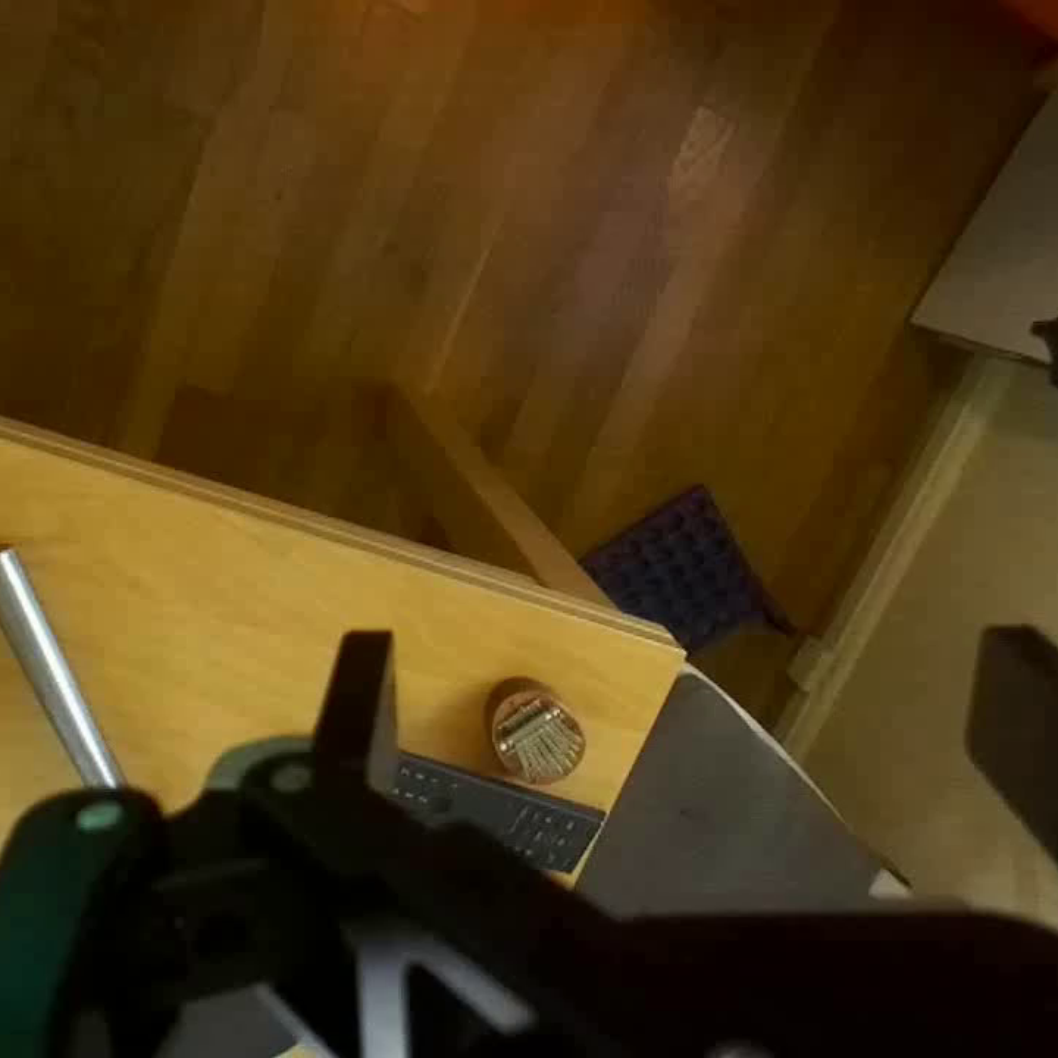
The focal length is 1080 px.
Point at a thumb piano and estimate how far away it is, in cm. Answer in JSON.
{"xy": [541, 732], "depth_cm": 59.9}
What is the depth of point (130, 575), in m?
0.543
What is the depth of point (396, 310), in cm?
133.2
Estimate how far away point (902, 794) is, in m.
1.336
